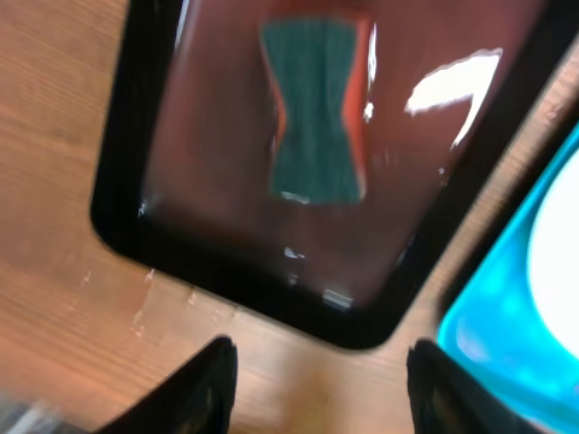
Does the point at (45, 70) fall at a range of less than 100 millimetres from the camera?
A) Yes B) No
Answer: B
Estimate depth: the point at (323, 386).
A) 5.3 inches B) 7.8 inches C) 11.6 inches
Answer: C
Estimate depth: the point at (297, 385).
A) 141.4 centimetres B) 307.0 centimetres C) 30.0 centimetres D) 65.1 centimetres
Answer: C
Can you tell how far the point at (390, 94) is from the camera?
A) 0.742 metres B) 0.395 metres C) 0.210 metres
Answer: C
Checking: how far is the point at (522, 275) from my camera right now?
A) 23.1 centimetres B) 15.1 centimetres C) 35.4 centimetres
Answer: A
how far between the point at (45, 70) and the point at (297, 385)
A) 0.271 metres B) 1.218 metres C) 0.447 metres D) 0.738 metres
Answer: A
